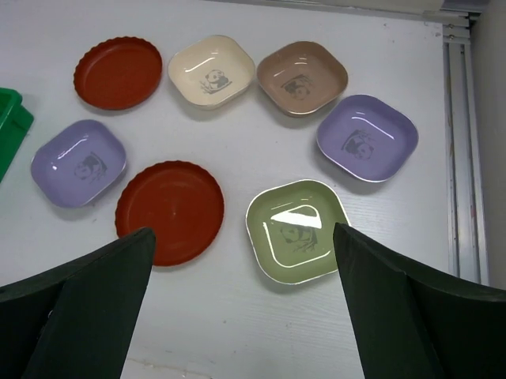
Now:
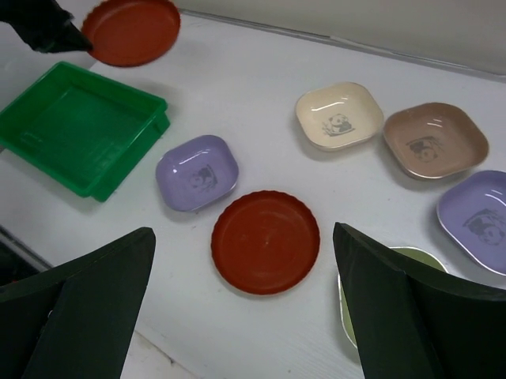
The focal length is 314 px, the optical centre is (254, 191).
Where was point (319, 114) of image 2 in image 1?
[195, 73]
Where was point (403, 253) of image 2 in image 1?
[297, 186]
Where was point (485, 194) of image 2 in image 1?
[352, 117]
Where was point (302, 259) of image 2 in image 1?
[211, 219]
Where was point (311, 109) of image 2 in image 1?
[185, 70]
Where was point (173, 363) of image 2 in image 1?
hidden
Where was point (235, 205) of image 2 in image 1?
[131, 186]
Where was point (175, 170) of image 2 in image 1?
[54, 167]
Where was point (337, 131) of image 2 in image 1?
[215, 87]
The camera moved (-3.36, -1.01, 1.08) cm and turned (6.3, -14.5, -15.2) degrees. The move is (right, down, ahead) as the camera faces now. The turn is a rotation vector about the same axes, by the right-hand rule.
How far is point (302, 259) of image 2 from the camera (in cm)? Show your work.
Match in image 1: (211, 219)
Lens distortion: small
With the camera's turn undone = (211, 219) rotated by (-6.3, 14.5, 15.2) degrees = (279, 252)
Disparity in x = 279 - 302 = -23 px
Pixels from centre = 279 - 254 = 25 px
Depth = (focal length * move right - pixels from centre * move ahead) / disparity = (314 * (-3.36) - 25 * 1.08) / (-23) = (-1055.04 - 27) / (-23) = -1082.04 / (-23) = 47.0 cm
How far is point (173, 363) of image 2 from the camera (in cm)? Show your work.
Match in image 1: hidden, so can't triangulate
Estimated depth ~ 44.1 cm
